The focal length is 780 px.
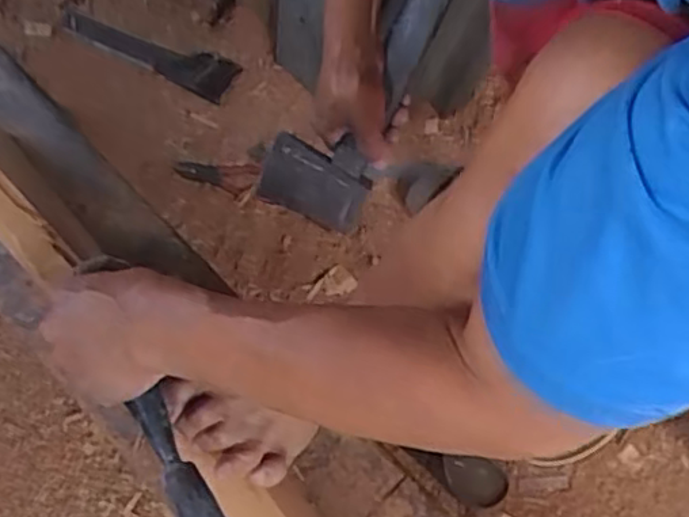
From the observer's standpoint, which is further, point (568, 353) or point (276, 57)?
point (276, 57)

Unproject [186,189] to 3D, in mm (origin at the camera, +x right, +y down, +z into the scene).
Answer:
(-298, -131, 1460)

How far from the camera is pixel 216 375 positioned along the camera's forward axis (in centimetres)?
44.2

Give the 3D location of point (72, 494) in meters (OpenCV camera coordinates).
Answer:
(-0.338, 0.293, 0.959)

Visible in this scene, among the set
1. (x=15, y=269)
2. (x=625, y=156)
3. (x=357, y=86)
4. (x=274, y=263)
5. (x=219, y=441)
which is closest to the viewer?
(x=625, y=156)

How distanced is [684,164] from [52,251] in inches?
19.38

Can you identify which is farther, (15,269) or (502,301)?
(15,269)

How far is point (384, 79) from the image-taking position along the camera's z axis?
2.362 feet

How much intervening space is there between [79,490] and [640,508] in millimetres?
889

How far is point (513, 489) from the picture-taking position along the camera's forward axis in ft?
4.24

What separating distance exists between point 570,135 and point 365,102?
421mm

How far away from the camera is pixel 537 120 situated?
329 millimetres

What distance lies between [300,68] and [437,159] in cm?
30.4

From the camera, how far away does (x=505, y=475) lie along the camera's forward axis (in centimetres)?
129.6

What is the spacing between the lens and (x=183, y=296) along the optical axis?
458 mm

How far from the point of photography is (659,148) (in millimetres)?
253

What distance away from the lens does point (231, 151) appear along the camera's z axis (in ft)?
4.96

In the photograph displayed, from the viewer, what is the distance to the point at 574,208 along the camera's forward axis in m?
0.28

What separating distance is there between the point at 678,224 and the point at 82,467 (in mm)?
887

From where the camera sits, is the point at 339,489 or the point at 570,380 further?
the point at 339,489

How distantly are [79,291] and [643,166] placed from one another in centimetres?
38.3

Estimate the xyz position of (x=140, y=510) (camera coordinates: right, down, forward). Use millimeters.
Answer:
(-247, 305, 935)

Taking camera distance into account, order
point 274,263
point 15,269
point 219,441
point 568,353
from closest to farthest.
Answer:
point 568,353 → point 219,441 → point 15,269 → point 274,263
